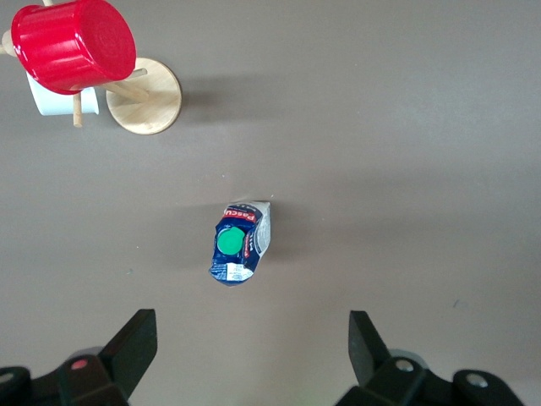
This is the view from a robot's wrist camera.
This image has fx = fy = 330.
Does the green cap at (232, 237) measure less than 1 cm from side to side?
no

